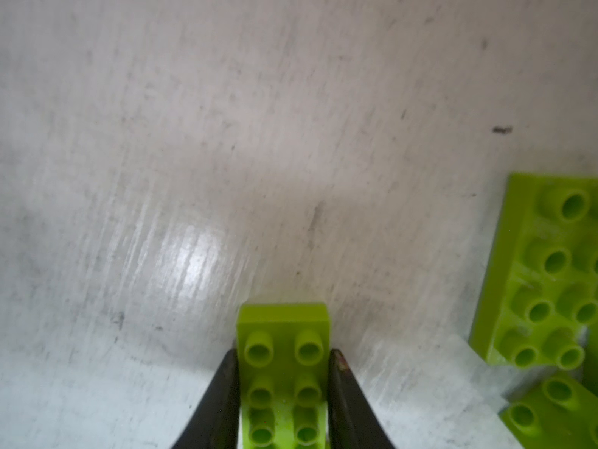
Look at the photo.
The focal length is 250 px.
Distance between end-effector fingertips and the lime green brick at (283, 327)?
20 millimetres
